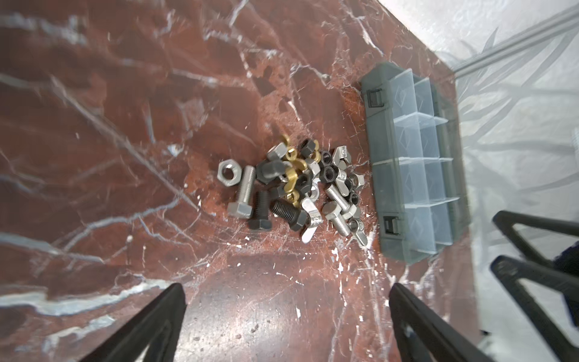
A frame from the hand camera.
fingertip plane to the large silver hex nut at (x=226, y=165): 0.127 m.
the large silver hex nut at (x=226, y=165) vert. offset from the tool axis, wrist cam: Up 0.008 m.
L/R of the large silver hex nut at (x=226, y=165) w.r.t. gripper: Left.
